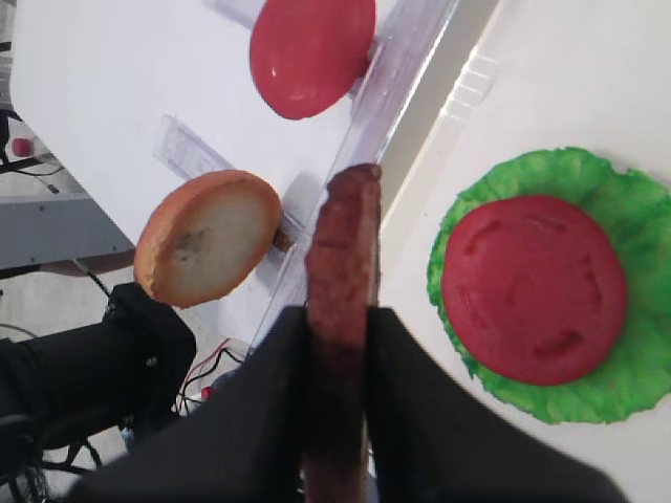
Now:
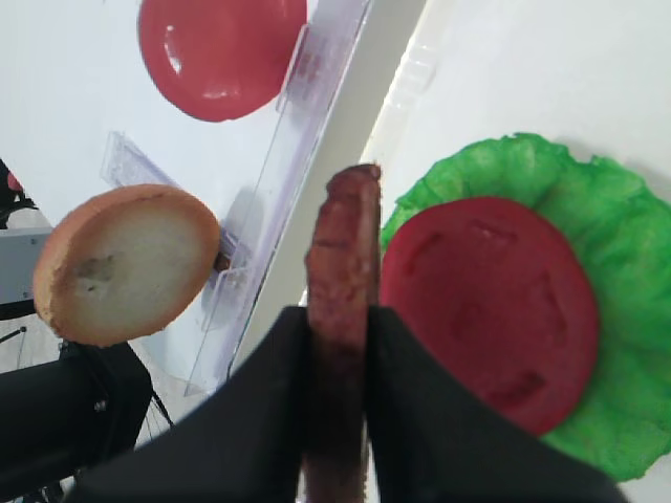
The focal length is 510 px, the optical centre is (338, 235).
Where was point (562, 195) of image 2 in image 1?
[602, 197]
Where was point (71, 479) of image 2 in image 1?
[116, 429]
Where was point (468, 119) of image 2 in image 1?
[518, 128]
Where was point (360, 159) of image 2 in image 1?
[416, 156]
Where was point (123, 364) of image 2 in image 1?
[171, 325]
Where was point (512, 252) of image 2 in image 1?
[560, 239]
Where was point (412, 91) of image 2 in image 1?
[469, 101]
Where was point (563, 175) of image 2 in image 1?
[604, 182]
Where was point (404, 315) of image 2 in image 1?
[464, 287]
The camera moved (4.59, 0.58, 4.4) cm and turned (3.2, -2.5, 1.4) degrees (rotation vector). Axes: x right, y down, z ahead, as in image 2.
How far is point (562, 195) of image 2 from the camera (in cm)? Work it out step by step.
In image 1: (602, 197)
Lens distortion: small
With the camera's turn undone = (602, 197) rotated by (-3.2, 2.5, -1.4) degrees = (629, 218)
Parallax in x = 629 − 562 = 67 px
Pixels from centre = 629 − 338 = 291 px
Depth = (focal length × move right − pixels from centre × move ahead) / parallax = (510 × 4.59 − 291 × 4.4) / 67 = (2340.9 − 1280.4) / 67 = 1060.5 / 67 = 15.8 cm
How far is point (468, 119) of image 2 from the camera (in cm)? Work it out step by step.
In image 1: (518, 128)
Lens distortion: small
With the camera's turn undone = (518, 128) rotated by (-3.2, 2.5, -1.4) degrees = (539, 151)
Parallax in x = 539 − 468 = 71 px
Pixels from centre = 539 − 338 = 201 px
Depth = (focal length × move right − pixels from centre × move ahead) / parallax = (510 × 4.59 − 201 × 4.4) / 71 = (2340.9 − 884.4) / 71 = 1456.5 / 71 = 20.5 cm
